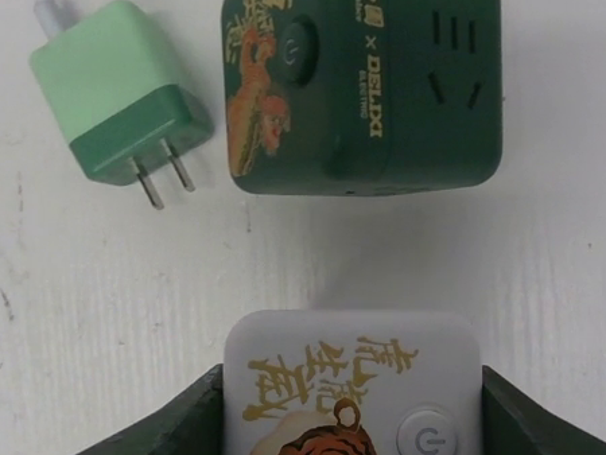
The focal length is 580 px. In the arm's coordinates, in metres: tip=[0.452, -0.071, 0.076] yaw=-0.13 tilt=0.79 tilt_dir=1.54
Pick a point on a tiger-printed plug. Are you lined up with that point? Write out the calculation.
Tiger-printed plug: pixel (350, 384)
Going straight down, the gripper lands at: (356, 374)
Error right in the picture ≈ 0.003 m
Error up in the picture ≈ 0.004 m
Picture right, in the arm's axes = (cos(yaw), sin(yaw)) = (cos(-0.13), sin(-0.13)) = (0.992, -0.130)
Picture up, in the arm's axes = (-sin(yaw), cos(yaw)) = (0.130, 0.992)
Move = error right · picture right + error up · picture up = 0.003 · (0.992, -0.130) + 0.004 · (0.130, 0.992) = (0.003, 0.004) m
Goal = tip + move = (0.452, -0.071) + (0.003, 0.004) = (0.455, -0.067) m
Distance to move = √(0.003² + 0.004²) = 0.005 m
Lined up (within 0.02 m)? 0.005 < 0.02, so yes
